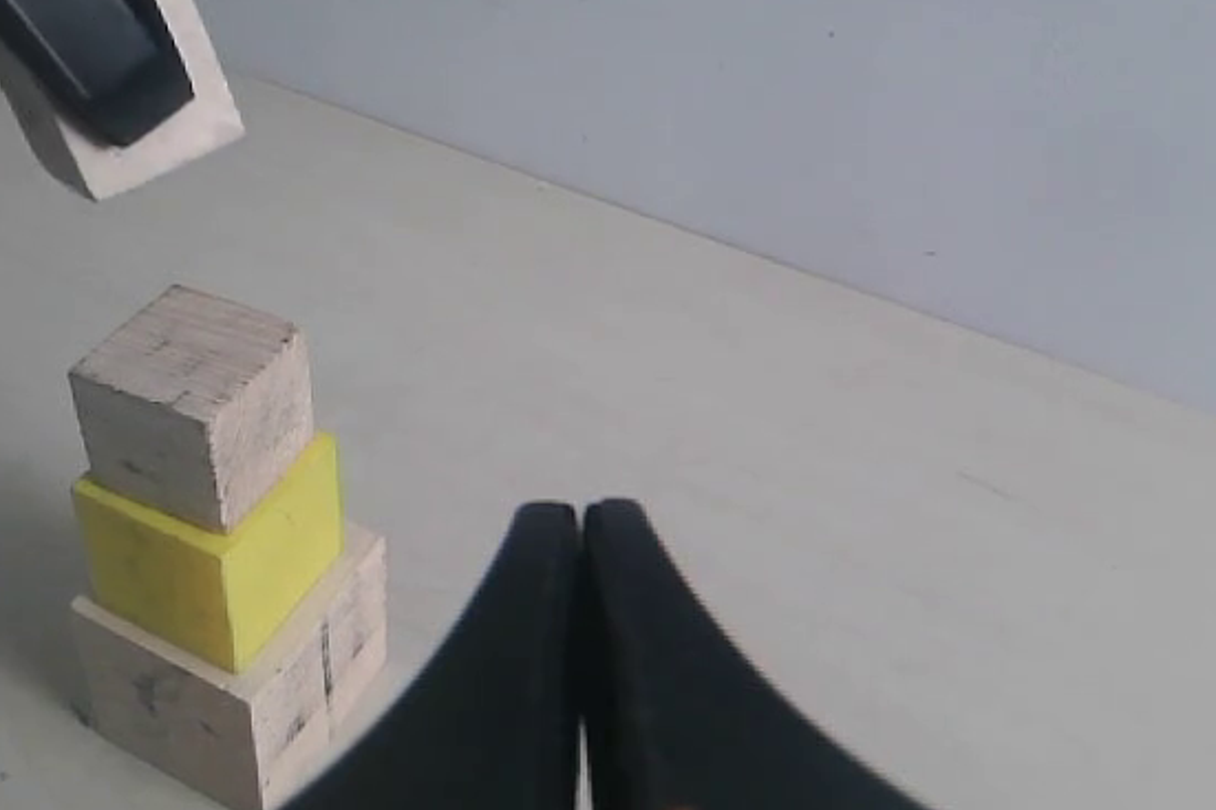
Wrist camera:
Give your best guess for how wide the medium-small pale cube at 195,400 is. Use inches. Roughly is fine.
3 inches.
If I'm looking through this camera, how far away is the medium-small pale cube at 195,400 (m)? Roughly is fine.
0.31 metres.
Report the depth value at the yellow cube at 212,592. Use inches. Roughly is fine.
13 inches.
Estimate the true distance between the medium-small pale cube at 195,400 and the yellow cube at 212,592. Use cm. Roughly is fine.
7 centimetres.
